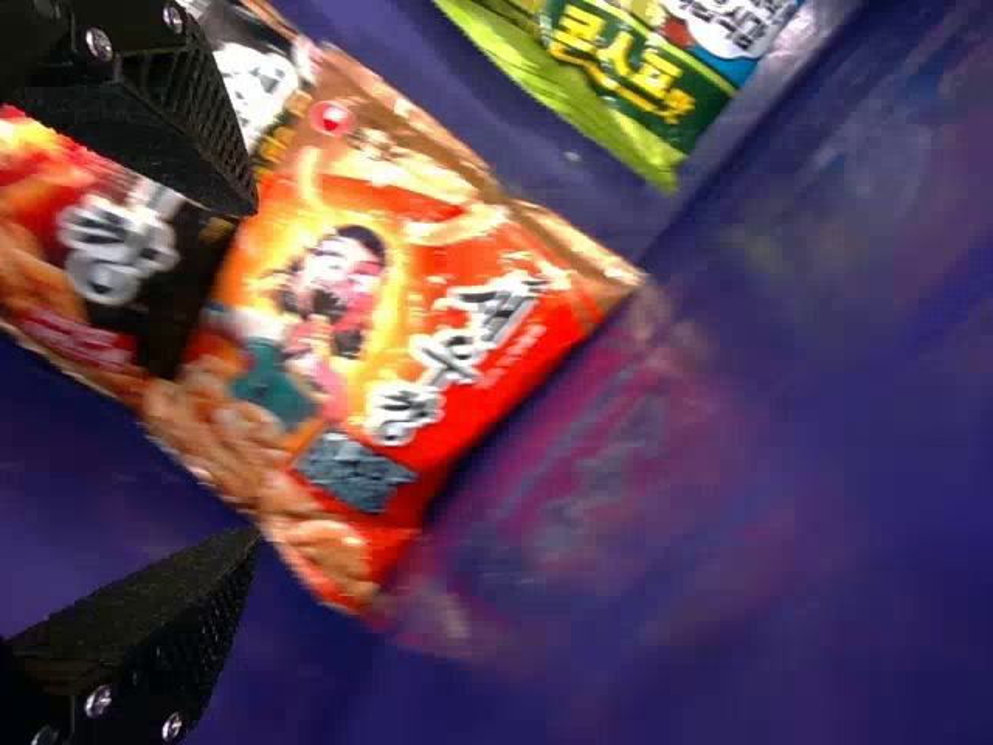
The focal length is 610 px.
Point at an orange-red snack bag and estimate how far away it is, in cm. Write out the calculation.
Location: (394, 301)
Endpoints: (234, 502), (483, 166)
Span in the image = sqrt((483 - 234)^2 + (502 - 166)^2) = 418 px
Real span ≈ 20.1 cm
Distance = focal length * real span / span in the image = 610 * 20.1 / 418 = 29.3 cm
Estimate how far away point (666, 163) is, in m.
0.263
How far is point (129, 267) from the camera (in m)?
0.277
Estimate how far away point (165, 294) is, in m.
0.283
